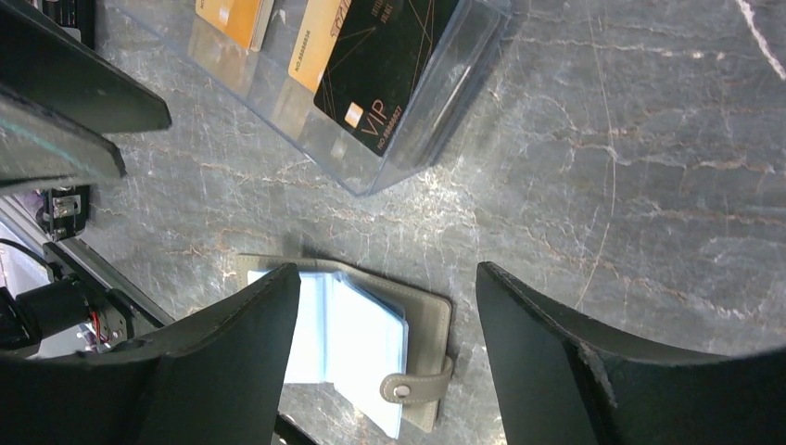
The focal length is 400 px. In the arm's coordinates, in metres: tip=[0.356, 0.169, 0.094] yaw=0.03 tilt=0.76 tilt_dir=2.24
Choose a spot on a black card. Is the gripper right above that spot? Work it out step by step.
Black card: at (391, 28)
Where the gripper would land: (467, 215)
Gap right in the image ≈ -0.033 m
Gap up in the image ≈ 0.093 m
Image right, in the arm's axes = (cos(yaw), sin(yaw)) = (cos(0.03), sin(0.03)) = (1.000, 0.030)
Image up, in the arm's axes = (-sin(yaw), cos(yaw)) = (-0.030, 1.000)
Move = gap right * image right + gap up * image up = -0.033 * (1.000, 0.030) + 0.093 * (-0.030, 1.000) = (-0.036, 0.092) m
Target = tip + move = (0.356, 0.169) + (-0.036, 0.092) = (0.320, 0.261) m
Length of the move = sqrt((-0.036)^2 + 0.092^2) = 0.099 m
Lined up (within 0.02 m)? 0.099 >= 0.02, so no
